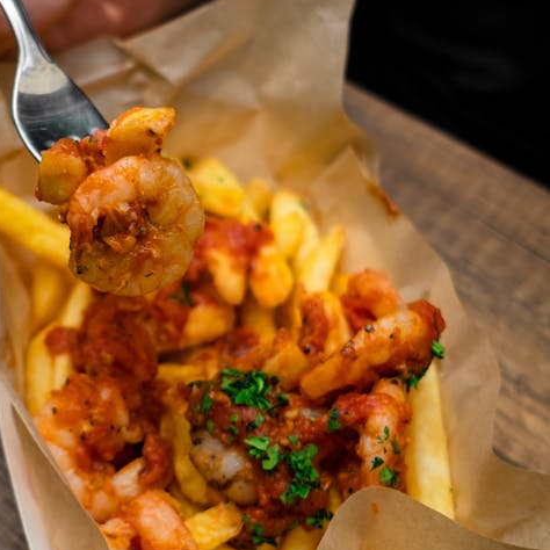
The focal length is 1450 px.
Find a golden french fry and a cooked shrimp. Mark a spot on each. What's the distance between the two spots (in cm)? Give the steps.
Golden french fry: at (428, 447), depth ≈ 44.8 cm
Cooked shrimp: at (123, 204), depth ≈ 41.0 cm
Offset in the image plane ≈ 12.0 cm
Depth offset = 44.8 − 41.0 = 3.8 cm
Total distance = √(offset in the image plane² + depth offset²) = √(12.0² + 3.8²) = 12.6 cm
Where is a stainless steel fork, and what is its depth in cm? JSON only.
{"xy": [34, 66], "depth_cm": 48.7}
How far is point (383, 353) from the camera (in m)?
0.436
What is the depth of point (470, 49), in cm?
67.1
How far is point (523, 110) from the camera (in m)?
0.661
